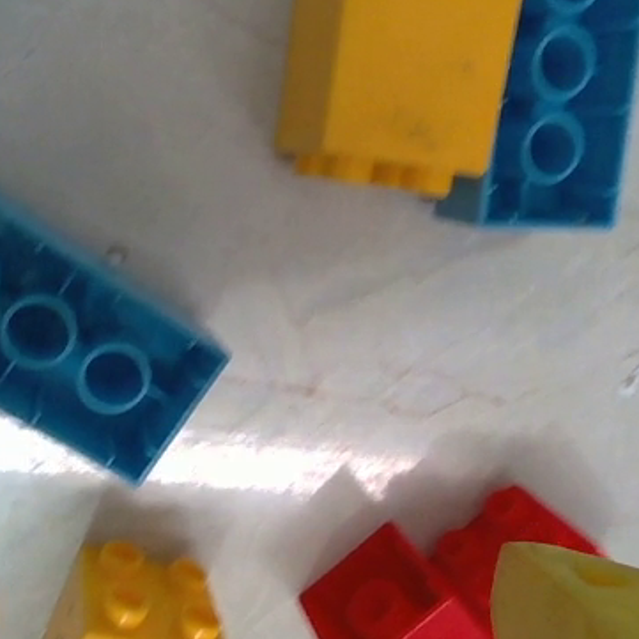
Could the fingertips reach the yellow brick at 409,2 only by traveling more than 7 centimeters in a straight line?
Yep
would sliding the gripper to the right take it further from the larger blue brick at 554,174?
Nope
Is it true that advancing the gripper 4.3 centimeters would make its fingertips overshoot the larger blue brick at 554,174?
Nope
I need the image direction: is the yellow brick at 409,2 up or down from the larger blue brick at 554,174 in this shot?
up
